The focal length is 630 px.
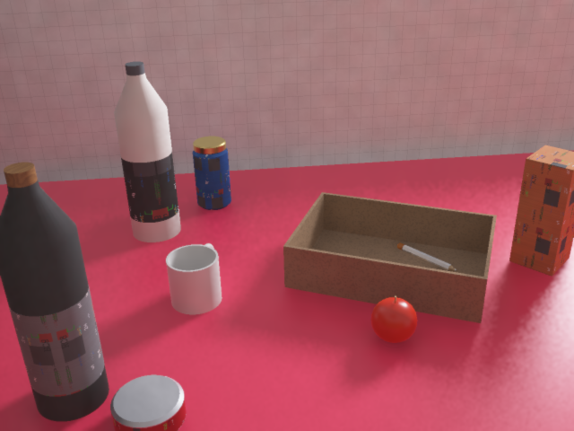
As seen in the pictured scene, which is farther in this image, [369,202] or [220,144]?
[220,144]

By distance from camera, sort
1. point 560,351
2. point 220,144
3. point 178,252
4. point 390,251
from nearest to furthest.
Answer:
point 560,351 → point 178,252 → point 390,251 → point 220,144

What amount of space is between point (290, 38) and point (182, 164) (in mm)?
377

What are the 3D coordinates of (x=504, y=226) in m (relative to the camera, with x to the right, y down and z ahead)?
(0.398, 0.021, 1.154)

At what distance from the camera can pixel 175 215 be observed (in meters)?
1.14

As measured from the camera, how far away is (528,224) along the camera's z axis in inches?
39.38

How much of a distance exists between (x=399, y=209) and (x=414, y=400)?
393 millimetres

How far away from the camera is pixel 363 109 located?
143.8 centimetres

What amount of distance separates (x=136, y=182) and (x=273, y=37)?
47.5cm

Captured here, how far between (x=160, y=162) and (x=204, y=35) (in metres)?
0.39

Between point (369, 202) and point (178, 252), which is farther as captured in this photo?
point (369, 202)

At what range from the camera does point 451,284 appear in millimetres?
891

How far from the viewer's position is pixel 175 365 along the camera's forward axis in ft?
2.75

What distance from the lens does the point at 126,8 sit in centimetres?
129.0

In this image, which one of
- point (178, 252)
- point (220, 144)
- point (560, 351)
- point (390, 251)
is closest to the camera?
point (560, 351)

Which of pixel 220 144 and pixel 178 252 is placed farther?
pixel 220 144

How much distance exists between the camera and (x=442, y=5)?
134.7 centimetres

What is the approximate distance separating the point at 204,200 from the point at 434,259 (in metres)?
0.46

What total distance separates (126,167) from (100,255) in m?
0.16

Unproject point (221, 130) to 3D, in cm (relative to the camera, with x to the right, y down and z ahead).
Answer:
(-14.7, -19.2, 142.9)

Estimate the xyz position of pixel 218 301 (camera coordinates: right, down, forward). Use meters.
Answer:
(-0.104, 0.130, 0.956)

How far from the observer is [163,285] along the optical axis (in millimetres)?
1009

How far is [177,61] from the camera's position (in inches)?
53.09
